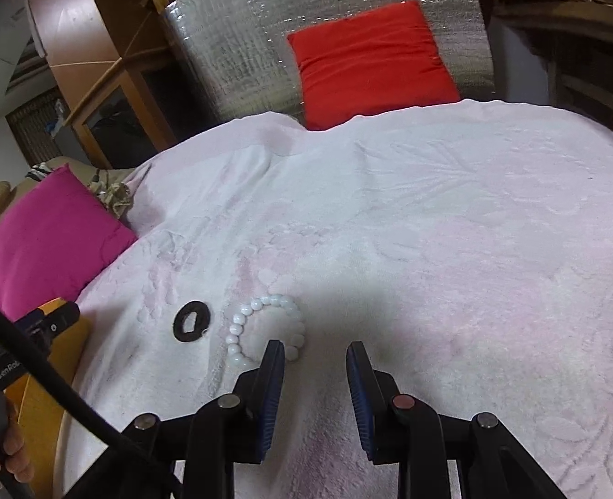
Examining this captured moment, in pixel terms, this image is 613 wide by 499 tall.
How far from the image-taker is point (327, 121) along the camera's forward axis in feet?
2.06

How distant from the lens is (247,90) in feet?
2.81

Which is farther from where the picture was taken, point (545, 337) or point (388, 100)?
point (388, 100)

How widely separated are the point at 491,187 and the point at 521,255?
0.298 feet

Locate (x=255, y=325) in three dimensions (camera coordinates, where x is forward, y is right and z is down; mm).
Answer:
(200, -37, 55)

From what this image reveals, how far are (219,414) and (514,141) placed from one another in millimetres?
407

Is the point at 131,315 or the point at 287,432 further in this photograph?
the point at 131,315

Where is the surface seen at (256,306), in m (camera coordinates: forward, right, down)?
(0.210, -0.038, 0.043)

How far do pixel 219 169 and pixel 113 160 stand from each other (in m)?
0.72

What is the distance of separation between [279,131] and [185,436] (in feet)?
1.78

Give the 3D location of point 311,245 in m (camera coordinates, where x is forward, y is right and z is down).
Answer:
(0.237, 0.004, -0.003)

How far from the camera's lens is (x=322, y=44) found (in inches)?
24.93

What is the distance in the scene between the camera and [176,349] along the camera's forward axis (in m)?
0.22

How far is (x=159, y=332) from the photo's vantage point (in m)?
0.24

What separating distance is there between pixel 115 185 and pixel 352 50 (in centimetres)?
66.8

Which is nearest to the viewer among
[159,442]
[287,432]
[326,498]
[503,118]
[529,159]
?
[159,442]

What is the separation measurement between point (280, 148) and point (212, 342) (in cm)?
38.6

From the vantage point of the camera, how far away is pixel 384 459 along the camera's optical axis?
0.06 metres

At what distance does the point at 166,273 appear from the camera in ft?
1.02

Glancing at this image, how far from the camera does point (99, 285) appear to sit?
398 mm

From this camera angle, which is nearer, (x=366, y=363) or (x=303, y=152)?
(x=366, y=363)

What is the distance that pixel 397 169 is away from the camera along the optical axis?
296mm

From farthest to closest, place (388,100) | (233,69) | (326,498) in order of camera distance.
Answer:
(233,69), (388,100), (326,498)
